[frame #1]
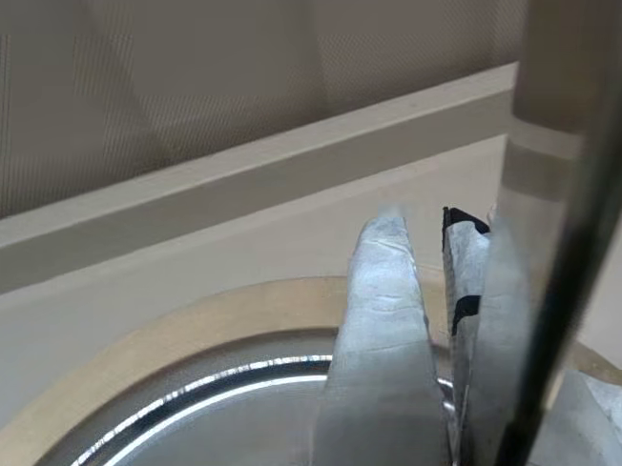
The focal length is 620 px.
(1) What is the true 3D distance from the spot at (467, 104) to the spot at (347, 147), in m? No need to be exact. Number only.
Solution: 0.06
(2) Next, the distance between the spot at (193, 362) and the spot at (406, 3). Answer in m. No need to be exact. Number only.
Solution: 0.17
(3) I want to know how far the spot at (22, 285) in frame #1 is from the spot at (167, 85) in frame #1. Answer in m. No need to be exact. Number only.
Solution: 0.11
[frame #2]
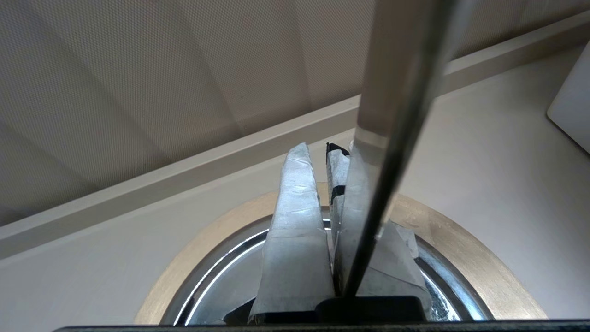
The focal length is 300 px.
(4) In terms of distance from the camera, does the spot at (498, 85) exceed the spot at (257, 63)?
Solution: Yes
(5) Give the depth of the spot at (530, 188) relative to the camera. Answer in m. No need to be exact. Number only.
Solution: 0.25
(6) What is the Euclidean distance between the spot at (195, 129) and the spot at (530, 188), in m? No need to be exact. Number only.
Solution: 0.30
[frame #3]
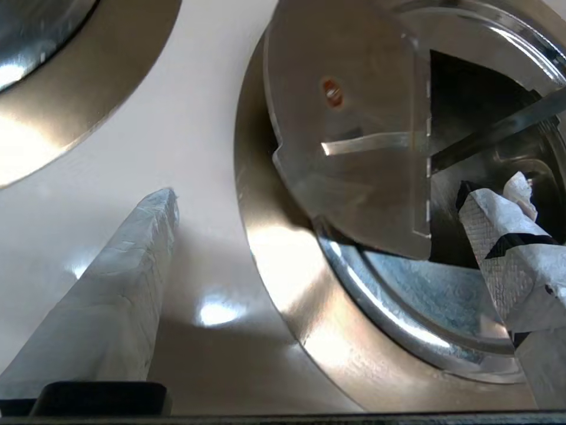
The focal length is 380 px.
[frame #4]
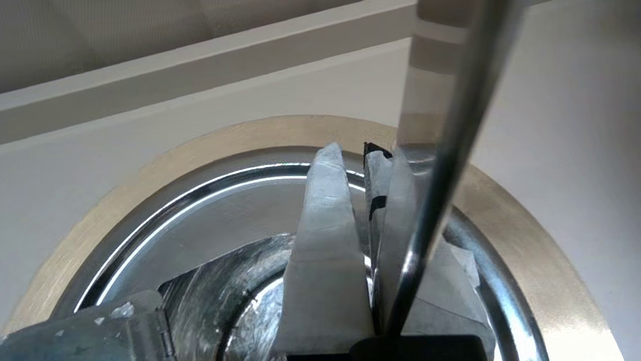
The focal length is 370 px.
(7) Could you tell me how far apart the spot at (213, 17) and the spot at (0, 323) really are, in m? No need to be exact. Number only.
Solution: 0.21
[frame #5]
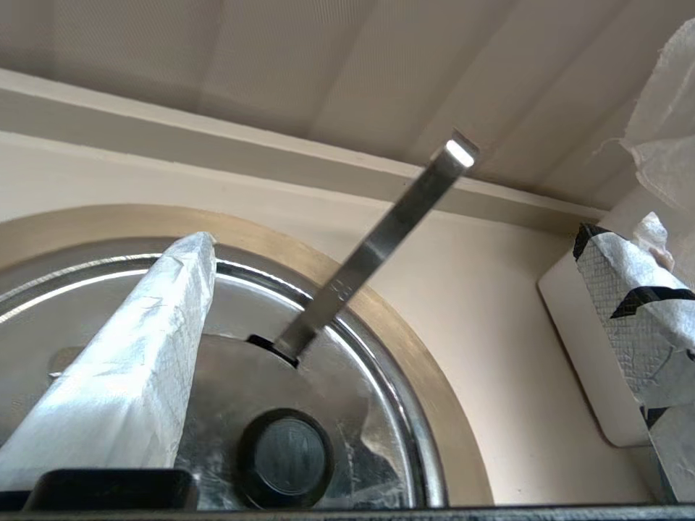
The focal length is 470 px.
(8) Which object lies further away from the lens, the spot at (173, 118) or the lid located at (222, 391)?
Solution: spot at (173, 118)
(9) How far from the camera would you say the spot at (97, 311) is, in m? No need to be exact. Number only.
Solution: 0.22
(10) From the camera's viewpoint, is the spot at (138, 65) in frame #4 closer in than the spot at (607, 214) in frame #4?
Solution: No
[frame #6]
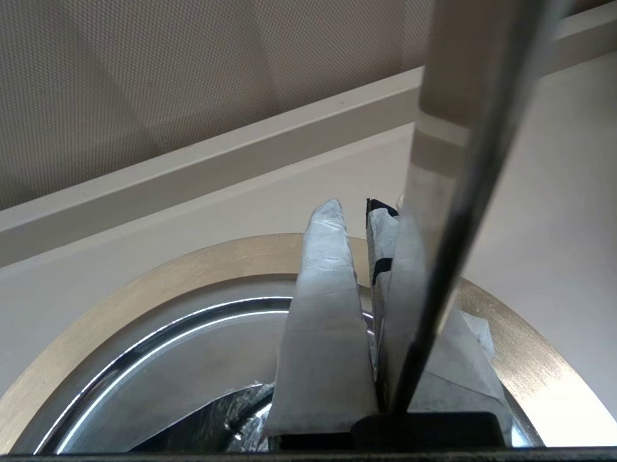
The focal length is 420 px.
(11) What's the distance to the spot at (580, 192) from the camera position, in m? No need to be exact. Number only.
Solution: 0.23
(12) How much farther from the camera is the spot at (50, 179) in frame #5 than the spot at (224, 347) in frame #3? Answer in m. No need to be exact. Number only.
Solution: 0.09
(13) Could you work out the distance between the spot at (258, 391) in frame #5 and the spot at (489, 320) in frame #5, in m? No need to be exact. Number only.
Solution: 0.19
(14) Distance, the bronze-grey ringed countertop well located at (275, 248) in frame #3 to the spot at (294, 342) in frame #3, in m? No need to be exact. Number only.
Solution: 0.04
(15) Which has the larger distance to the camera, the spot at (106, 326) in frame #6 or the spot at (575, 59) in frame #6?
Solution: spot at (575, 59) in frame #6
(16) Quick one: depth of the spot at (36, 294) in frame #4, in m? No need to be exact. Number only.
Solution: 0.19
